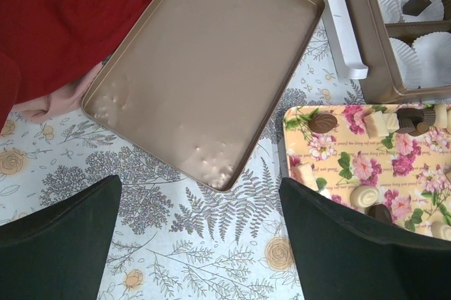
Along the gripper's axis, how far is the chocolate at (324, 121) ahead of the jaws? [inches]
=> Approx. 7.1 in.
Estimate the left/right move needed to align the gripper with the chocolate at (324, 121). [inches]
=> Right: 6.2 in.
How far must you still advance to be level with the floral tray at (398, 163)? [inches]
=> Approx. 5.9 in.
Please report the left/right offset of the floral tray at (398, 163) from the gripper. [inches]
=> Right: 10.7 in.
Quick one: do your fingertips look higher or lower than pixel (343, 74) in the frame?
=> Lower.
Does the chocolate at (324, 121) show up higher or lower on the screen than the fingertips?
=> Higher.
